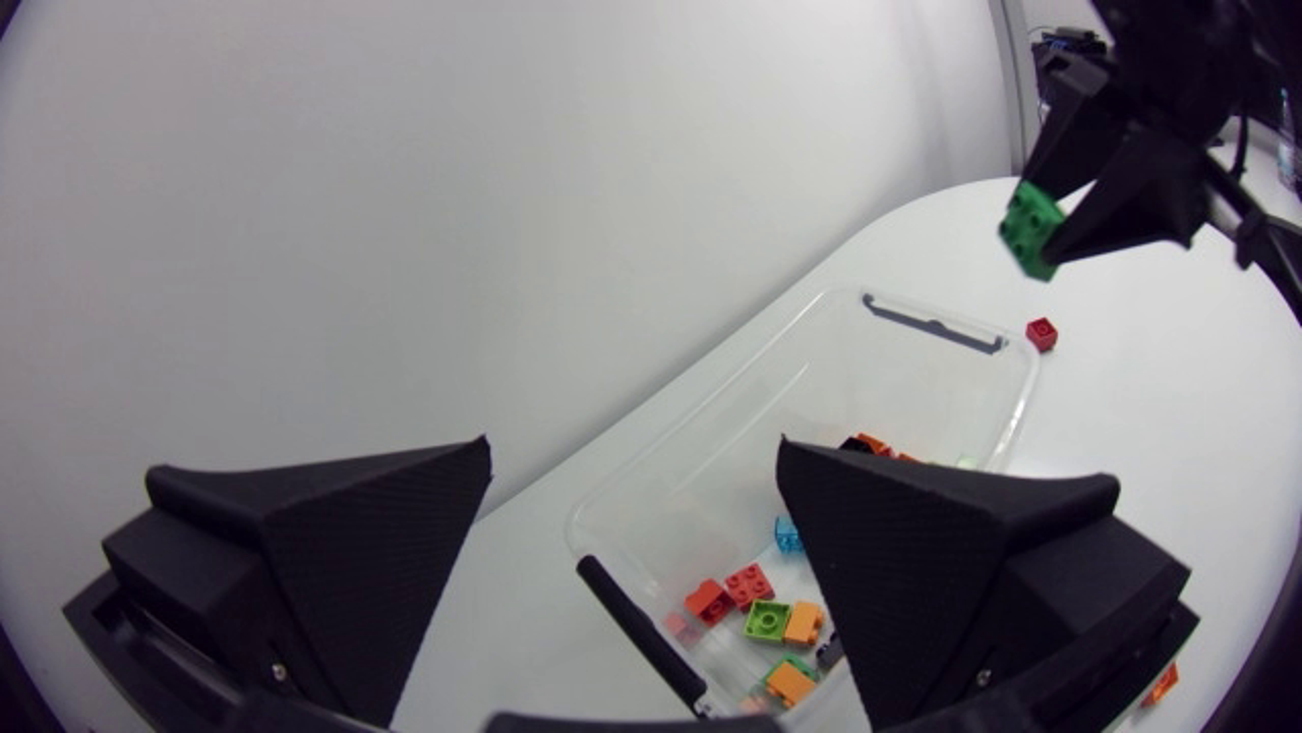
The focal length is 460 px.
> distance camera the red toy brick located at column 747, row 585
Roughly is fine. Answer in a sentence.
It's roughly 328 millimetres from the lens.
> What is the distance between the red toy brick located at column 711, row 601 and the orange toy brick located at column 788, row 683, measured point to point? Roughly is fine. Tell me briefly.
Approximately 104 millimetres.
